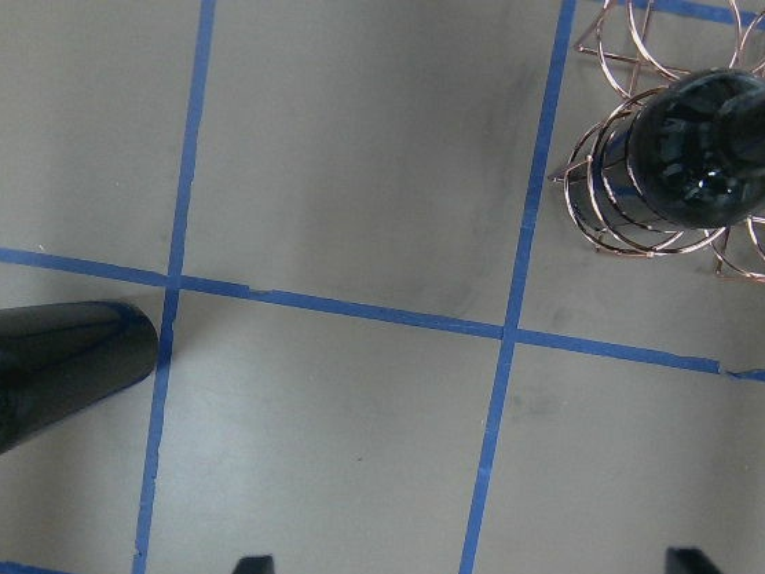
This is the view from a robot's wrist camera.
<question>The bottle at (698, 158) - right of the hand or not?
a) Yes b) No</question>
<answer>a</answer>
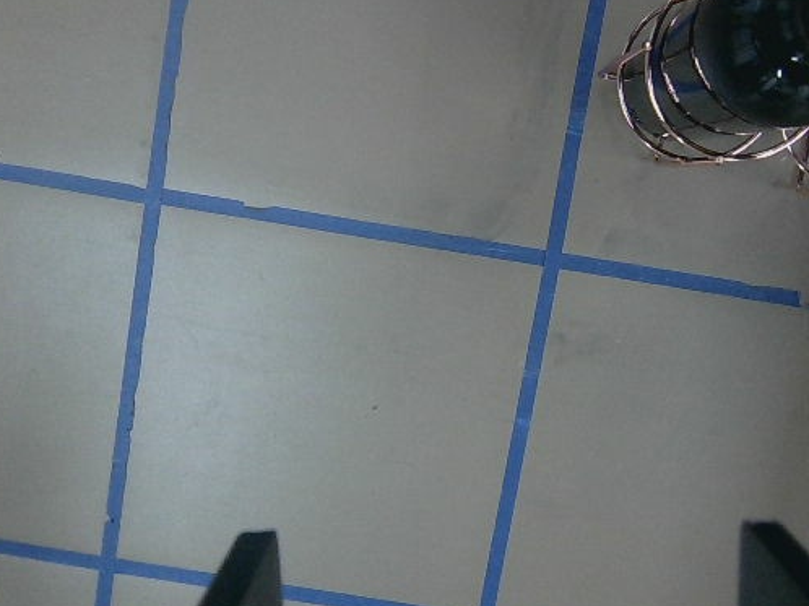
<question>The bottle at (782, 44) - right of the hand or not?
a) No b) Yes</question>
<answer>b</answer>
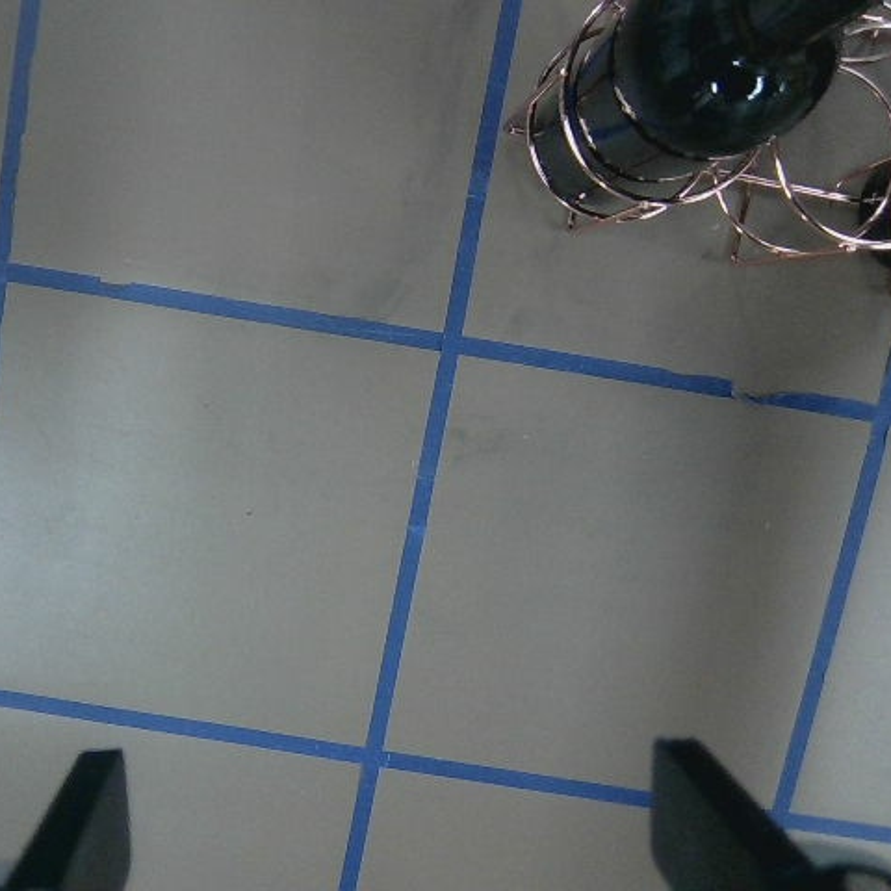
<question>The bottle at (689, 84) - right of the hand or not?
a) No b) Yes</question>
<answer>b</answer>
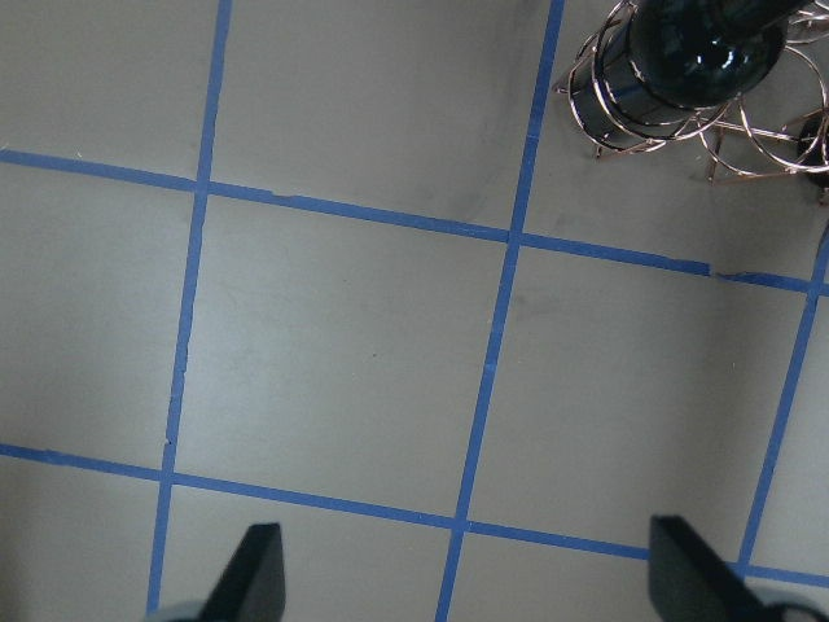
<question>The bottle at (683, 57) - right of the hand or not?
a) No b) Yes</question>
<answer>b</answer>
